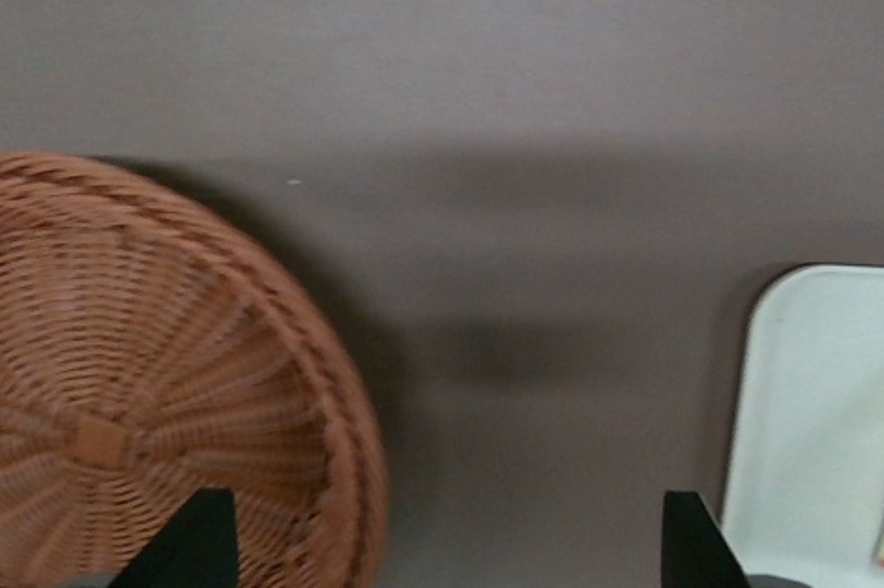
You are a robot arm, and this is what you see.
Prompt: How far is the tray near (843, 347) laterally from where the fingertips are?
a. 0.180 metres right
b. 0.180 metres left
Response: a

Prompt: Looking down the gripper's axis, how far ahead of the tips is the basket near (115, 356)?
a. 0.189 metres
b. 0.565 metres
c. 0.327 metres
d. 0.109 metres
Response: a

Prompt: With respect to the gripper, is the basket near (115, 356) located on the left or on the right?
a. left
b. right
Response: a

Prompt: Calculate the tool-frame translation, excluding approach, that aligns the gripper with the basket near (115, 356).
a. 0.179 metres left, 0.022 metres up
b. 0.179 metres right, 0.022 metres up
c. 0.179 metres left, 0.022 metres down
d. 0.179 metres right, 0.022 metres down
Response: c

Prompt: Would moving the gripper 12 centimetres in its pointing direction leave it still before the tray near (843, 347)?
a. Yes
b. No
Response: a

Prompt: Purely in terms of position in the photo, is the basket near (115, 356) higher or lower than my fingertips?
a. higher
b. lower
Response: a

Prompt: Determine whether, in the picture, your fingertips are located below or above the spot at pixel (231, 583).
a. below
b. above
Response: b

